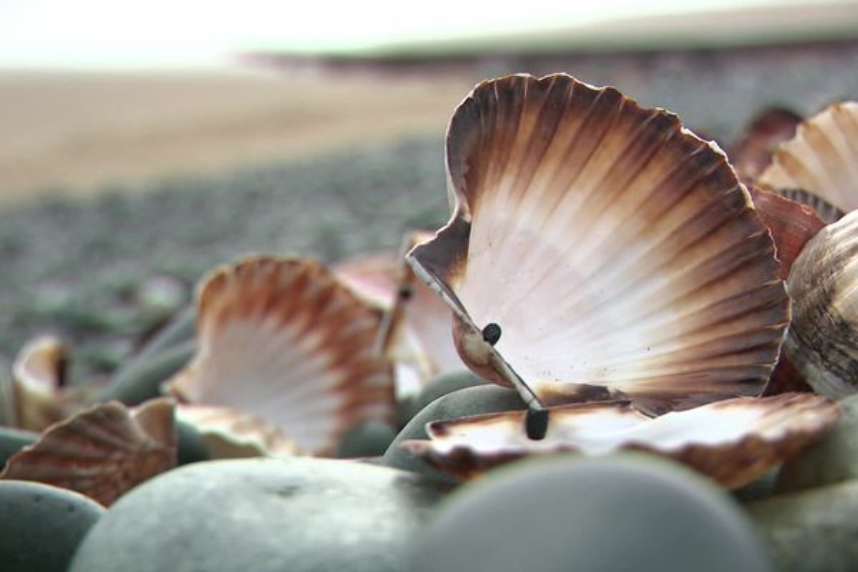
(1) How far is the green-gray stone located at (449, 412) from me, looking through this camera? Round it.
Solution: 19 inches.
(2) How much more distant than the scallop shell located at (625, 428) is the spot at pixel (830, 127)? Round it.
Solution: 5 inches.
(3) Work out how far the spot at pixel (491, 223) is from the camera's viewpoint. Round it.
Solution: 20 inches.
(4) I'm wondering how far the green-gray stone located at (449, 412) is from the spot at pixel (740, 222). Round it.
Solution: 4 inches.
